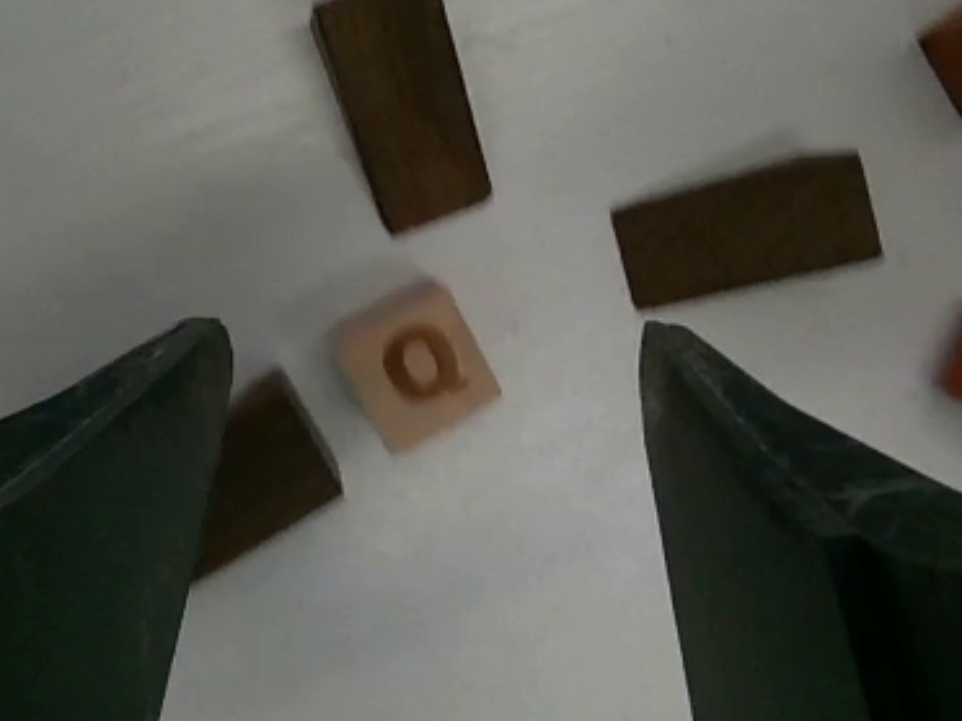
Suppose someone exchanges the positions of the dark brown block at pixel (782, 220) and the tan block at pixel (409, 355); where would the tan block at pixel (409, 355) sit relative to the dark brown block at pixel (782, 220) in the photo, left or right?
right
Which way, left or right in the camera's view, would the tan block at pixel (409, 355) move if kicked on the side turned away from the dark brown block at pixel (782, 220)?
right
